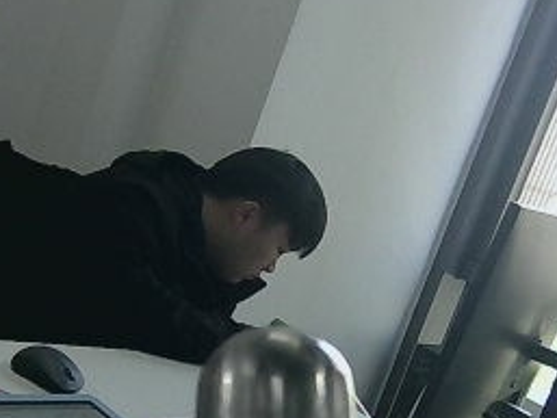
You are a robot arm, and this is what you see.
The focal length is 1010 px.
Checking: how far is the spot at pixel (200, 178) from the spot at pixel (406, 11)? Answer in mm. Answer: 1003 millimeters.
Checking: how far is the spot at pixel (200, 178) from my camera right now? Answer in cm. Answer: 185.3 centimeters.
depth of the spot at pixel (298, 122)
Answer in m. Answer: 2.470 meters.
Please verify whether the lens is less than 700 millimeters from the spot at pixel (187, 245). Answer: No.
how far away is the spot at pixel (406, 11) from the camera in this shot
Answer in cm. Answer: 262.7 centimeters.
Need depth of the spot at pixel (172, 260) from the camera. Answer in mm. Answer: 1753 millimeters.
